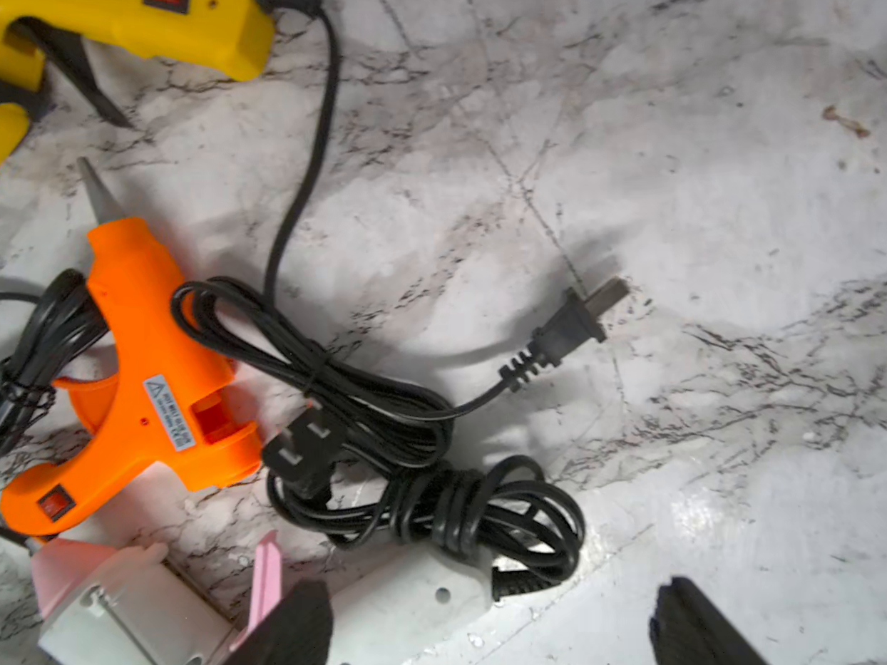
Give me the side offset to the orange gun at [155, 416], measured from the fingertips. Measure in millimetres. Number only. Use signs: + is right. -132
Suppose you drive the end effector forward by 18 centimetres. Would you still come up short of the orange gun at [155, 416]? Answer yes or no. No.
